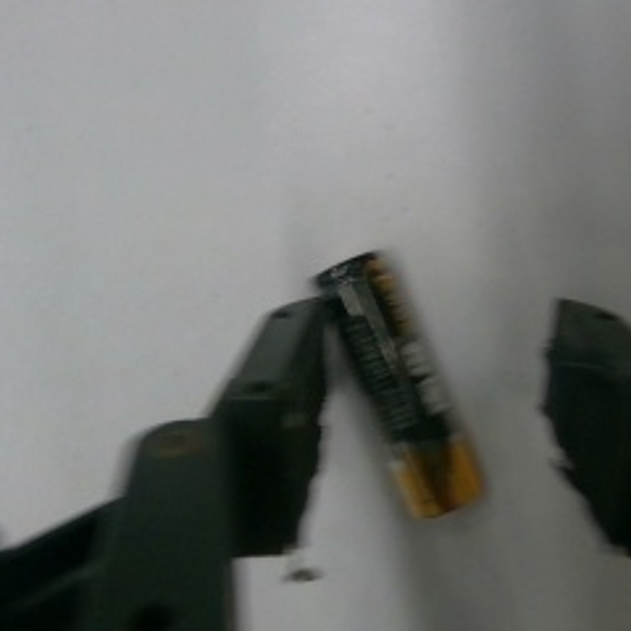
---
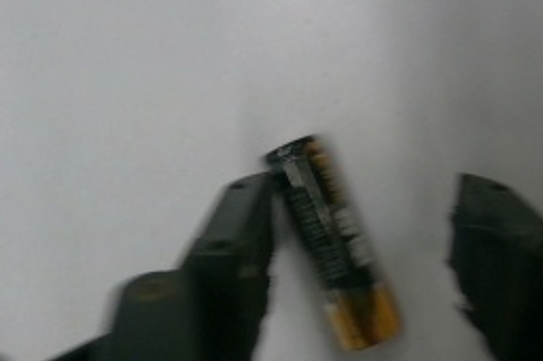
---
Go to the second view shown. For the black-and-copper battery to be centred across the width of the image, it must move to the left.
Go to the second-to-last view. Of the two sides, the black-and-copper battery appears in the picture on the right.
